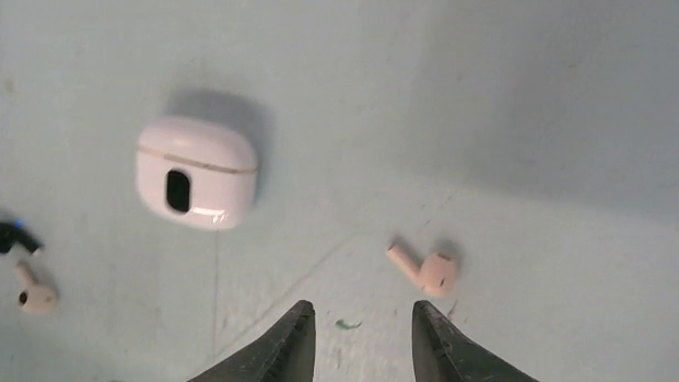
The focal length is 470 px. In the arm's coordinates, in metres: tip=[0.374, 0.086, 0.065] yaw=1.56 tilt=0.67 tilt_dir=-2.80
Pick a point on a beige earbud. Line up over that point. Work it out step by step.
Beige earbud: at (432, 277)
Spot straight below the gripper: (397, 262)
Gap right in the image ≈ 0.015 m
Gap up in the image ≈ -0.006 m
Image right, in the arm's axes = (cos(yaw), sin(yaw)) = (cos(1.56), sin(1.56)) = (0.011, 1.000)
Image up, in the arm's axes = (-sin(yaw), cos(yaw)) = (-1.000, 0.011)
Move = gap right × image right + gap up × image up = 0.015 × (0.011, 1.000) + (-0.006) × (-1.000, 0.011) = (0.006, 0.015) m
Goal = tip + move = (0.374, 0.086) + (0.006, 0.015) = (0.380, 0.101) m
Length of the move = √(0.006² + 0.015²) = 0.016 m
Already lined up (within 0.02 m)? 0.016 < 0.02, so yes
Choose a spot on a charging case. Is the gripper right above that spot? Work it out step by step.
Charging case: at (197, 159)
Spot straight below the gripper: (397, 262)
Gap right in the image ≈ -0.077 m
Gap up in the image ≈ 0.044 m
Image right, in the arm's axes = (cos(yaw), sin(yaw)) = (cos(1.56), sin(1.56)) = (0.011, 1.000)
Image up, in the arm's axes = (-sin(yaw), cos(yaw)) = (-1.000, 0.011)
Move = gap right × image right + gap up × image up = -0.077 × (0.011, 1.000) + 0.044 × (-1.000, 0.011) = (-0.045, -0.077) m
Goal = tip + move = (0.374, 0.086) + (-0.045, -0.077) = (0.329, 0.009) m
Length of the move = √((-0.045)² + (-0.077)²) = 0.089 m
Lined up (within 0.02 m)? 0.089 ≥ 0.02, so no
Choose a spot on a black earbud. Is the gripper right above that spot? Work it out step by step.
Black earbud: at (0, 233)
Spot straight below the gripper: (397, 262)
Gap right in the image ≈ -0.216 m
Gap up in the image ≈ 0.004 m
Image right, in the arm's axes = (cos(yaw), sin(yaw)) = (cos(1.56), sin(1.56)) = (0.011, 1.000)
Image up, in the arm's axes = (-sin(yaw), cos(yaw)) = (-1.000, 0.011)
Move = gap right × image right + gap up × image up = -0.216 × (0.011, 1.000) + 0.004 × (-1.000, 0.011) = (-0.006, -0.216) m
Goal = tip + move = (0.374, 0.086) + (-0.006, -0.216) = (0.368, -0.130) m
Length of the move = √((-0.006)² + (-0.216)²) = 0.216 m
Lined up (within 0.02 m)? 0.216 ≥ 0.02, so no
